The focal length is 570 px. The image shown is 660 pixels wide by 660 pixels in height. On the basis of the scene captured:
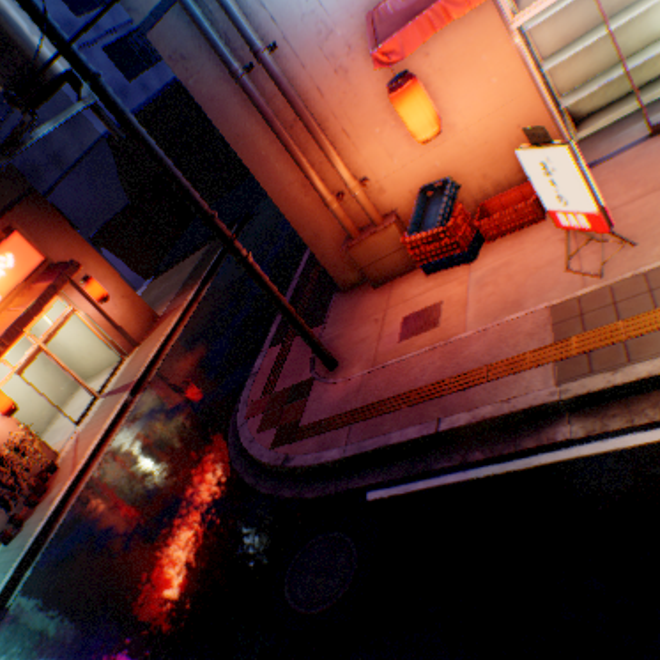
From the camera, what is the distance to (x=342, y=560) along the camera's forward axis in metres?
6.45

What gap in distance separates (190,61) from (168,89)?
62.8ft

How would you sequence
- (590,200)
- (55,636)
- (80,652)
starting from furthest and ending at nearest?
(55,636) > (80,652) > (590,200)

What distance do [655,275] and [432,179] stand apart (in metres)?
4.01

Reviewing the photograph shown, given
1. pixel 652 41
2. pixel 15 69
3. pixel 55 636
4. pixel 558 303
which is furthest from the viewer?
pixel 652 41

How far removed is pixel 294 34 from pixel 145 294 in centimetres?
1760

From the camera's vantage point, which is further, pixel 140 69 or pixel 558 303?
pixel 140 69

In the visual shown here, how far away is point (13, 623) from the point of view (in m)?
9.84

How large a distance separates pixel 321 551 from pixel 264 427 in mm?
2975

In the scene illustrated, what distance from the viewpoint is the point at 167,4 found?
882cm

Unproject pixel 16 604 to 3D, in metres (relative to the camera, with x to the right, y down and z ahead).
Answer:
(-6.32, 5.53, 10.35)

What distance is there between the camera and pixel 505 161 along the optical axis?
941 centimetres

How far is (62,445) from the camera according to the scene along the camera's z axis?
51.2 ft

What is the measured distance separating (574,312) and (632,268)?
2.63ft

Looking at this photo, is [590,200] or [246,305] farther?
[246,305]

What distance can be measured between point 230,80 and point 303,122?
4.69ft

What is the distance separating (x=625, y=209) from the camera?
807 centimetres

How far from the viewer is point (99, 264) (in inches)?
722

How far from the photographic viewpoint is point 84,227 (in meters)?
24.5

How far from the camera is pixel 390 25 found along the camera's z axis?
8037 millimetres

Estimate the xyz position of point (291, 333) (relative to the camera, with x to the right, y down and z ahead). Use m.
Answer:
(-0.85, 0.10, 11.59)

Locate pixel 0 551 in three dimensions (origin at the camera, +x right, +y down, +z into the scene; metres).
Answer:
(-7.92, 5.32, 12.38)

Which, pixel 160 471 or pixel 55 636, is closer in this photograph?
pixel 55 636
